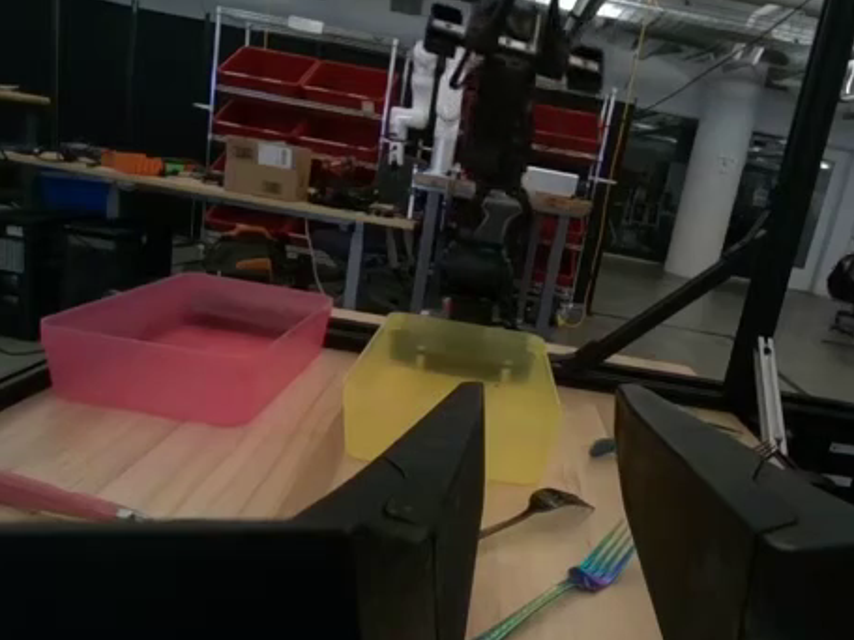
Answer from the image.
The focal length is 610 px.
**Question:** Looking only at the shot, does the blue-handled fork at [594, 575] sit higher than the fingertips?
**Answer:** No.

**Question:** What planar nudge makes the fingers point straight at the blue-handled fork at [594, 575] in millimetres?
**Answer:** Right 46mm, down 251mm.

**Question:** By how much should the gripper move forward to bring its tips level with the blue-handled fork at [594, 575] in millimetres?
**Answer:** 226mm.

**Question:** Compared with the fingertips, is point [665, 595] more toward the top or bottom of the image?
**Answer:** Bottom.

